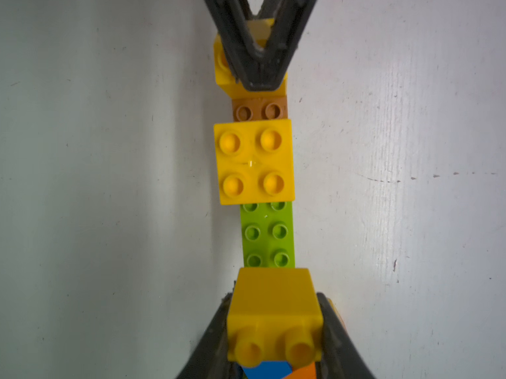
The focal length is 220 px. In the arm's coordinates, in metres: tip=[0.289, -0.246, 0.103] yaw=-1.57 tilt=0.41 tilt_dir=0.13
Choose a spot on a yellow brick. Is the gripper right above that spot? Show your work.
Yellow brick: pixel (255, 162)
Where the gripper would land: (276, 304)
Error right in the picture ≈ -0.010 m
Error up in the picture ≈ 0.058 m
Picture right, in the arm's axes = (cos(yaw), sin(yaw)) = (cos(-1.57), sin(-1.57)) = (0.001, -1.000)
Picture up, in the arm's axes = (-sin(yaw), cos(yaw)) = (1.000, 0.001)
Move = error right * picture right + error up * picture up = -0.010 * (0.001, -1.000) + 0.058 * (1.000, 0.001) = (0.058, 0.010) m
Goal = tip + move = (0.289, -0.246) + (0.058, 0.010) = (0.347, -0.236) m
Distance to move = sqrt(0.058^2 + 0.010^2) = 0.059 m
Lined up (within 0.02 m)? 0.059 >= 0.02, so no
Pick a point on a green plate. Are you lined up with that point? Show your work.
Green plate: pixel (268, 236)
Where the gripper would land: (276, 304)
Error right in the picture ≈ -0.005 m
Error up in the picture ≈ 0.022 m
Picture right, in the arm's axes = (cos(yaw), sin(yaw)) = (cos(-1.57), sin(-1.57)) = (0.001, -1.000)
Picture up, in the arm's axes = (-sin(yaw), cos(yaw)) = (1.000, 0.001)
Move = error right * picture right + error up * picture up = -0.005 * (0.001, -1.000) + 0.022 * (1.000, 0.001) = (0.022, 0.005) m
Goal = tip + move = (0.289, -0.246) + (0.022, 0.005) = (0.311, -0.241) m
Distance to move = sqrt(0.022^2 + 0.005^2) = 0.023 m
Lined up (within 0.02 m)? 0.023 >= 0.02, so no
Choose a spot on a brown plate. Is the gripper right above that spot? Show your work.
Brown plate: pixel (260, 109)
Where the gripper would land: (276, 304)
Error right in the picture ≈ -0.009 m
Error up in the picture ≈ 0.082 m
Picture right, in the arm's axes = (cos(yaw), sin(yaw)) = (cos(-1.57), sin(-1.57)) = (0.001, -1.000)
Picture up, in the arm's axes = (-sin(yaw), cos(yaw)) = (1.000, 0.001)
Move = error right * picture right + error up * picture up = -0.009 * (0.001, -1.000) + 0.082 * (1.000, 0.001) = (0.082, 0.009) m
Goal = tip + move = (0.289, -0.246) + (0.082, 0.009) = (0.371, -0.237) m
Distance to move = sqrt(0.082^2 + 0.009^2) = 0.082 m
Lined up (within 0.02 m)? 0.082 >= 0.02, so no
